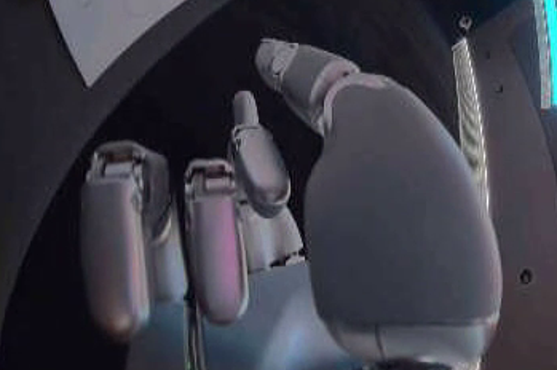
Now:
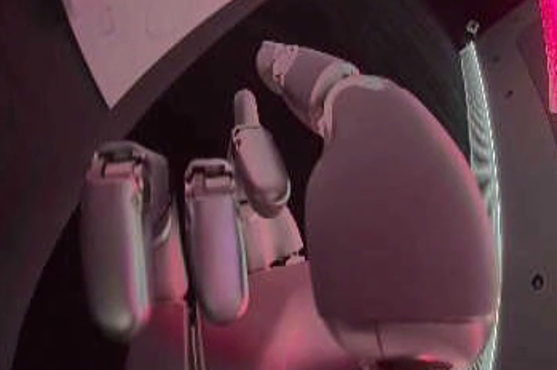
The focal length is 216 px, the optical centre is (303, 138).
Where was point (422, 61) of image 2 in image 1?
[413, 54]
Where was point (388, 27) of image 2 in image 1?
[380, 19]
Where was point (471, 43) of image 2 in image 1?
[463, 39]
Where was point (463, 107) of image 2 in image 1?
[454, 104]
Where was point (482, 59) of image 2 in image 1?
[474, 56]
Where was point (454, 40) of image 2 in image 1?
[446, 35]
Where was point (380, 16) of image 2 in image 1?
[372, 8]
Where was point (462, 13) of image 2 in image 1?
[455, 9]
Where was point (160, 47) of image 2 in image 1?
[140, 23]
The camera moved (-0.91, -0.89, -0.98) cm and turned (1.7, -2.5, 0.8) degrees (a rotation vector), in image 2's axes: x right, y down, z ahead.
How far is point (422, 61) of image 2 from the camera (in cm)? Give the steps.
Same point in image 1: (413, 54)
Lens distortion: too large to triangulate
Depth ~ 156.1 cm
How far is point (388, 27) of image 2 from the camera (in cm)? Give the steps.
Same point in image 1: (380, 19)
Lens distortion: too large to triangulate
Depth ~ 142.3 cm
